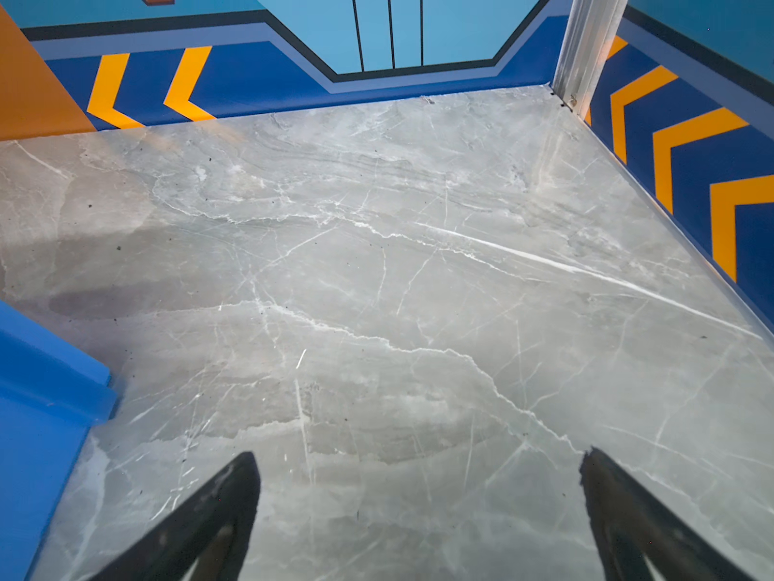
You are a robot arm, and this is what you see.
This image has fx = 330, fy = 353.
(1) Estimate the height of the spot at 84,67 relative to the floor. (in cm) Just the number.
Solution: 4.3
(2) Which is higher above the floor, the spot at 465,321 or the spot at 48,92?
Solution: spot at 48,92
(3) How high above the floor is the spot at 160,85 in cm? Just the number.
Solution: 2.1
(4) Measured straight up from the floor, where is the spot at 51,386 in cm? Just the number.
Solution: 3.9
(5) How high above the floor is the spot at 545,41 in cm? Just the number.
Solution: 2.8
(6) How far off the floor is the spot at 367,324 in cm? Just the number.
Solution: 0.0
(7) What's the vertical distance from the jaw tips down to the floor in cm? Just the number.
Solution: 7.2
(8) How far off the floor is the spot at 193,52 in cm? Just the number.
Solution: 4.7
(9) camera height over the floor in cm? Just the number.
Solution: 17.7
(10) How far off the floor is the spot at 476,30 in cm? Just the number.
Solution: 4.4
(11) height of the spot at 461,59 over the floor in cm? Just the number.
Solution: 1.7
